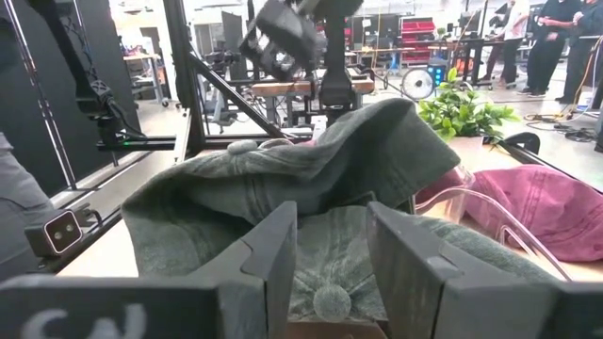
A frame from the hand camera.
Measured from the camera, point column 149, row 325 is 3.5 cm away.
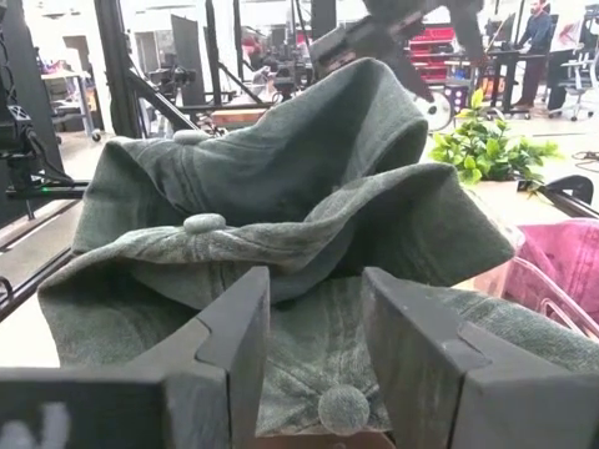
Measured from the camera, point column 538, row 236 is 44.2 cm away.
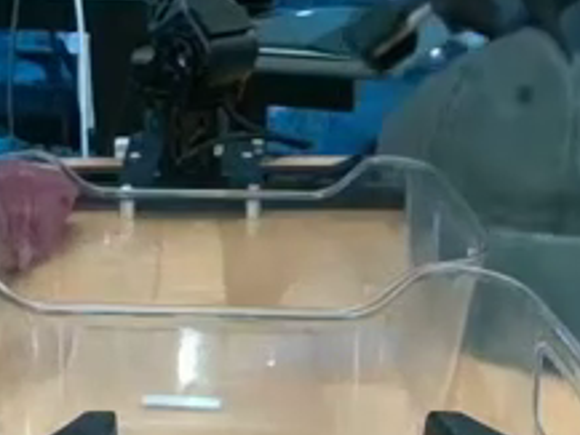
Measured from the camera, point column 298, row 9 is 146.0 cm away.
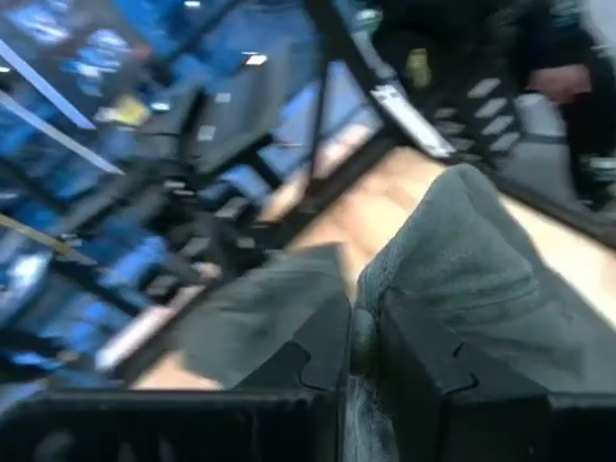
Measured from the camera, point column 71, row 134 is 105.9 cm away.
